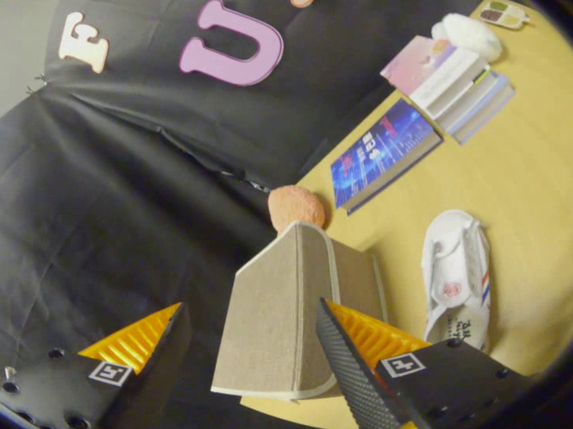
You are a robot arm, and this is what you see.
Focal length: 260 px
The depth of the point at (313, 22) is twenty-one inches.
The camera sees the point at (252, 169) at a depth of forty inches.
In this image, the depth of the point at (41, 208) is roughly twenty inches.
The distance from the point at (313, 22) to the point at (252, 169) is twenty-seven inches.
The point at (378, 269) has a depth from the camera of sixteen inches.
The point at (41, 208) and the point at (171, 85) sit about twenty-six inches from each other.
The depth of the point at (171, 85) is thirty inches.
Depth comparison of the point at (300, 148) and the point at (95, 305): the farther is the point at (300, 148).
